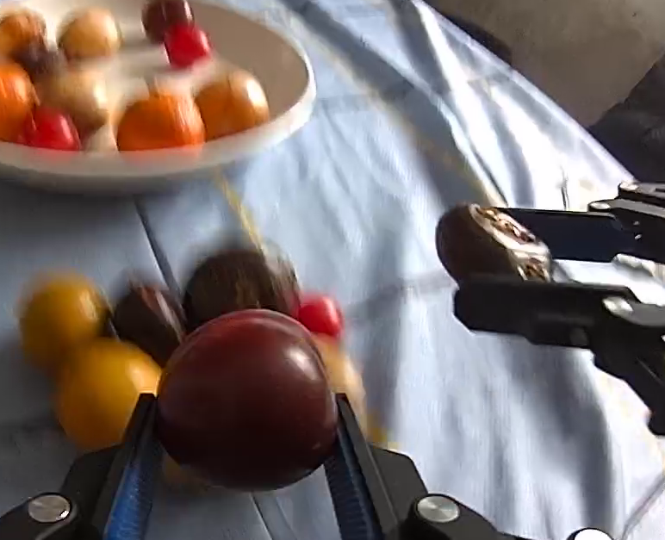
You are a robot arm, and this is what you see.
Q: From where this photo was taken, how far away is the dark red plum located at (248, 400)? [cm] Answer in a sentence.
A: The estimated depth of the dark red plum located at (248, 400) from the camera is 9.3 centimeters.
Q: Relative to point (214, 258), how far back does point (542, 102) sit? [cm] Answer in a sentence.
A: Taking point (214, 258) as the reference, point (542, 102) is farther away by 27.8 centimeters.
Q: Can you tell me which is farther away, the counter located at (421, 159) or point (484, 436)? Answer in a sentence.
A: As for the counter located at (421, 159) and point (484, 436), the farther away is the counter located at (421, 159).
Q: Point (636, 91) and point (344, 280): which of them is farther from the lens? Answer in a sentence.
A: From the camera's viewpoint, the farther of point (636, 91) and point (344, 280) is point (636, 91).
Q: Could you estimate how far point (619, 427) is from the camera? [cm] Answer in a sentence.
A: Point (619, 427) is at a depth of 24.3 centimeters.
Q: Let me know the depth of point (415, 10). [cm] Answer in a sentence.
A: The distance between the camera and point (415, 10) comes out to 52.7 centimeters.
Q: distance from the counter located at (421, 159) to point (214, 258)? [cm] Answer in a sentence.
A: A string stretched from the counter located at (421, 159) to point (214, 258) would measure 20.9 centimeters.
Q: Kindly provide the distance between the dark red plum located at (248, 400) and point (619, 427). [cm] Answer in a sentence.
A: The direct distance between the dark red plum located at (248, 400) and point (619, 427) works out to 23.4 centimeters.
